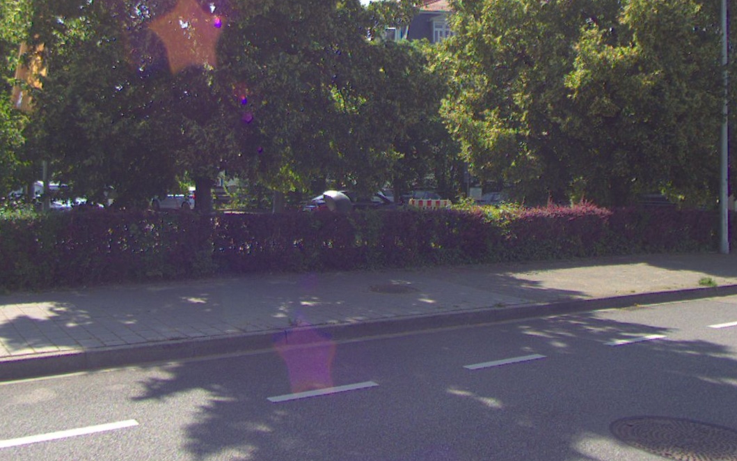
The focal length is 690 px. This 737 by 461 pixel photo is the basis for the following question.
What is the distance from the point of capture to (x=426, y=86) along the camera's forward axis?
11.6 m

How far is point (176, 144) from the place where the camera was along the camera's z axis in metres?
10.5

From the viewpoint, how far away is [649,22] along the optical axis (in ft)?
51.9

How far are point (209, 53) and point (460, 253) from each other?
5.82 m

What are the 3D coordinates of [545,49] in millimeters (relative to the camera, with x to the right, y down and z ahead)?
(4288, -4282, 17297)

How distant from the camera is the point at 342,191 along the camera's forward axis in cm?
1701

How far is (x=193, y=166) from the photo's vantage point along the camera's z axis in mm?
9899

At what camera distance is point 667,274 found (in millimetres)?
12494

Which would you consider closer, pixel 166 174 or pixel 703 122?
pixel 166 174

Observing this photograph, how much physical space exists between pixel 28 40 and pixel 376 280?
6631mm

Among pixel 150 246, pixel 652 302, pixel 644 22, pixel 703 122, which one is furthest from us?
pixel 703 122

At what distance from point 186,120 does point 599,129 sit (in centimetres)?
1074

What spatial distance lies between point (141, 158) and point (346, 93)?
162 inches

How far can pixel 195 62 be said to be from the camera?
10.2 m

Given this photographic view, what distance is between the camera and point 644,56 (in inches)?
610

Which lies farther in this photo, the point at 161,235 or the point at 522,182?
the point at 522,182

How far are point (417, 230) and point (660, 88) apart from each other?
7439 millimetres

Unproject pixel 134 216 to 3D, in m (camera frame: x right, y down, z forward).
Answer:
(-3.15, -0.17, 8.94)

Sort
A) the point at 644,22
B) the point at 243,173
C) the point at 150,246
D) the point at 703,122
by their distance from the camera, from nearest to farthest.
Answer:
the point at 150,246 → the point at 243,173 → the point at 644,22 → the point at 703,122

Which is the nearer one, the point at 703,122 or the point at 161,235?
the point at 161,235

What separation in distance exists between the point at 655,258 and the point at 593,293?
536 cm

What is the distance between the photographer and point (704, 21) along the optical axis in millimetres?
20632

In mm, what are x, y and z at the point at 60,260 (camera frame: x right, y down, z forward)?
(-3943, 392, 8374)
